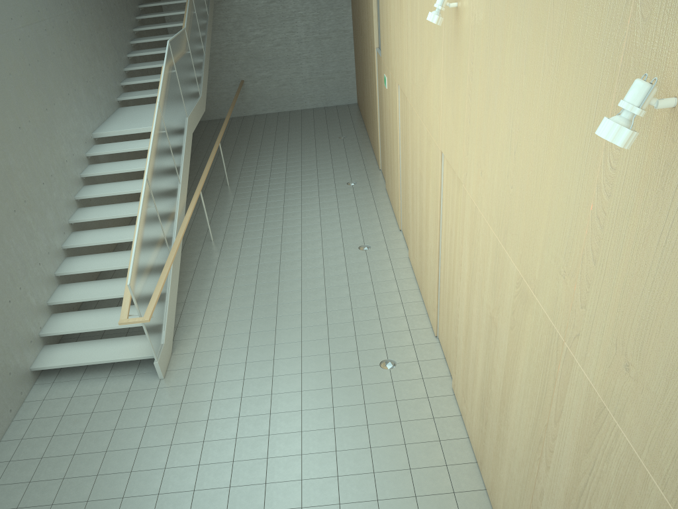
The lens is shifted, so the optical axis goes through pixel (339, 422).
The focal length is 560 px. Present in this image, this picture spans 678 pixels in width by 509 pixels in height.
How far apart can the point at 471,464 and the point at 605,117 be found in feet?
11.5

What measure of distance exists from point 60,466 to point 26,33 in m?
5.84

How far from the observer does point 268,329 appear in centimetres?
699

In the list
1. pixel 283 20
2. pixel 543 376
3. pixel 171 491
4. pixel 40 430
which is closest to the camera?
pixel 543 376

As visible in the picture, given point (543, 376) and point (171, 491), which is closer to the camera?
point (543, 376)

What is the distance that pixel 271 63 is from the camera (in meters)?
14.9

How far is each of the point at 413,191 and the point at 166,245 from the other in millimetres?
3174

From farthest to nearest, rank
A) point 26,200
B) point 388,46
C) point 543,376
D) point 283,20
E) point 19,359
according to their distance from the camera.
point 283,20 → point 388,46 → point 26,200 → point 19,359 → point 543,376

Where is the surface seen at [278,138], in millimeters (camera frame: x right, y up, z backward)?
(-1466, 6888, -13615)

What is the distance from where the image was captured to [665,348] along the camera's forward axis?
188 cm

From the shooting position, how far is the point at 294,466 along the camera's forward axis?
5140mm

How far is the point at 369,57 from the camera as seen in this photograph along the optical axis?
10982mm

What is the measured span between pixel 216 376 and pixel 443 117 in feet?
11.3

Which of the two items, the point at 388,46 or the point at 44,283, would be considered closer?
the point at 44,283

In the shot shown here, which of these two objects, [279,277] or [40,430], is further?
[279,277]

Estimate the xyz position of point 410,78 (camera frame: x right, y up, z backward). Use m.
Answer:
(0.82, 3.91, -6.39)

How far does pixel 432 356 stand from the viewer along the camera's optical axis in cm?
625

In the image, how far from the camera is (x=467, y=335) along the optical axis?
4849mm

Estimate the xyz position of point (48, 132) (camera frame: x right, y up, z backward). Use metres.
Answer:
(-3.88, 3.87, -7.50)

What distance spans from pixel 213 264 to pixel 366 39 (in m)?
6.28

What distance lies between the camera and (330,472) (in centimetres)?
505

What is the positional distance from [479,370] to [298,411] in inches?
77.8

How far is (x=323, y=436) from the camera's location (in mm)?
5414
